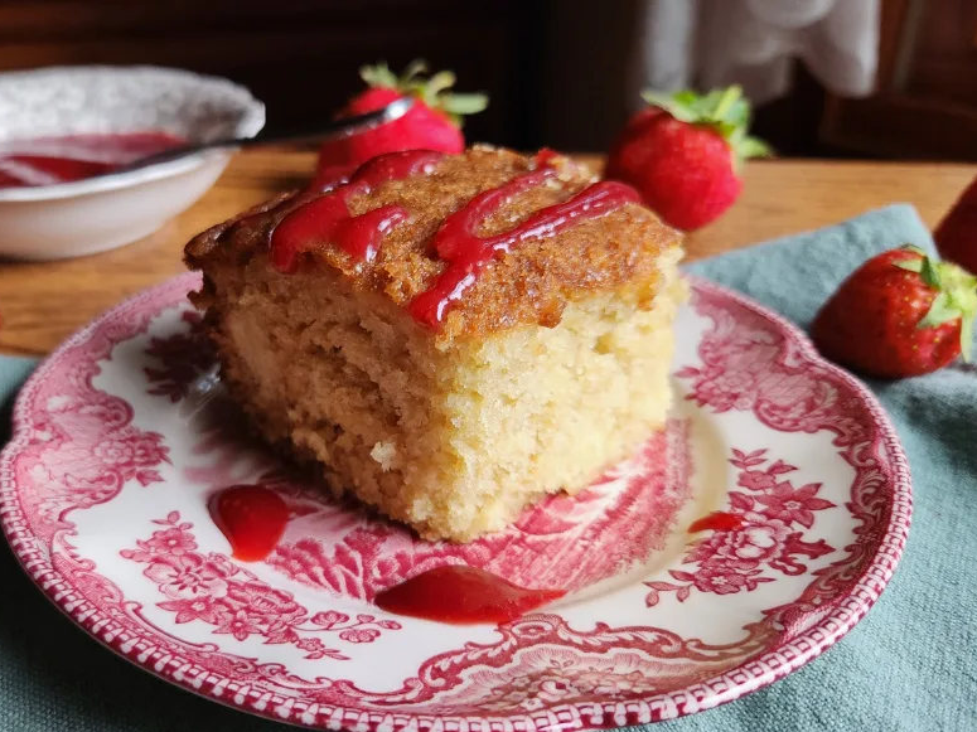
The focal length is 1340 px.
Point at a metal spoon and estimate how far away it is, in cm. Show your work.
Position in the image: (281, 137)
Opposite edges: (107, 173), (412, 105)
Size in pixels = sqrt((412 - 107)^2 + (173 - 105)^2) = 312 px
Actual size ≈ 8.2 cm
Distance = focal length * actual size / size in pixels = 1340 * 8.2 / 312 = 35.2 cm
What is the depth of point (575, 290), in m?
0.242
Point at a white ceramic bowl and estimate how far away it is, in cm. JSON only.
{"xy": [35, 115], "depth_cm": 38.4}
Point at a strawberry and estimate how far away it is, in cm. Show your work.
Position in the image: (406, 127)
Opposite edges: (317, 160), (485, 95)
Size in pixels = sqrt((485 - 317)^2 + (160 - 95)^2) = 180 px
Actual size ≈ 5.0 cm
Distance = focal length * actual size / size in pixels = 1340 * 5.0 / 180 = 37.2 cm
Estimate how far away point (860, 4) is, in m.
0.415
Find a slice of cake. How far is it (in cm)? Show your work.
Position in the image: (446, 329)
Opposite edges: (204, 318), (670, 337)
Size in pixels = sqrt((670 - 204)^2 + (337 - 318)^2) = 466 px
Actual size ≈ 8.7 cm
Distance = focal length * actual size / size in pixels = 1340 * 8.7 / 466 = 25.0 cm
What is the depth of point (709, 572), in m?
0.228
